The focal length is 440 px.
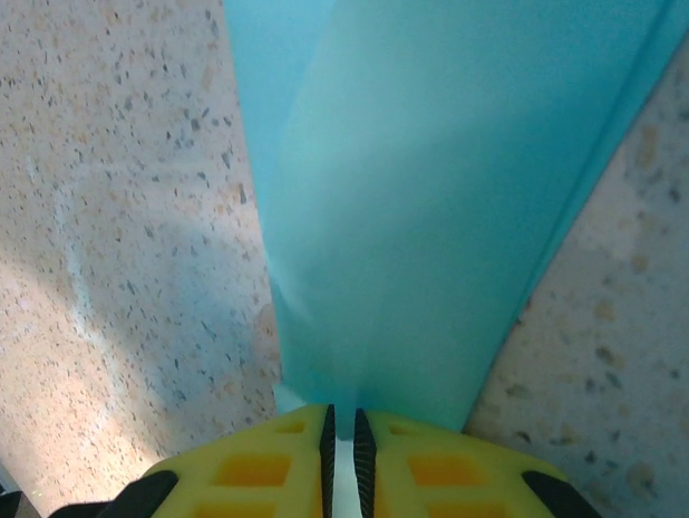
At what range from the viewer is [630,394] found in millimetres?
61

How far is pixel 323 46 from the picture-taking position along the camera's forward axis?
0.076m

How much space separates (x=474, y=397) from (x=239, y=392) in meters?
0.069

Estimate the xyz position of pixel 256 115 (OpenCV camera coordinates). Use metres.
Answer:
(-0.018, -0.029, 0.089)

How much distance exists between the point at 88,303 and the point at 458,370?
0.492 ft

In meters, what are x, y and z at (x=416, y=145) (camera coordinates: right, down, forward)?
(0.012, -0.018, 0.071)

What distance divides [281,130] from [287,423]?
0.184ft

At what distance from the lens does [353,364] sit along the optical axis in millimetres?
91

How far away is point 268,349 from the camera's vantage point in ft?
0.351

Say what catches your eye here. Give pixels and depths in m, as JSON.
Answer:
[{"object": "paper", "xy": [429, 192], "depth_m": 0.071}]

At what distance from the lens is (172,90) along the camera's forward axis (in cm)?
10.3

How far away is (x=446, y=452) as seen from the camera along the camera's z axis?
0.225ft

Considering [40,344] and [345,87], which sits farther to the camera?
[40,344]

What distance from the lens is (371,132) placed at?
7.5cm

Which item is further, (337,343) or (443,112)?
(337,343)

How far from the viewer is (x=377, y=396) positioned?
0.292ft

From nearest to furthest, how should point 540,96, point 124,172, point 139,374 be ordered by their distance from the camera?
point 540,96 < point 124,172 < point 139,374

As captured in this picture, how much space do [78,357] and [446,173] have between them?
0.621 feet
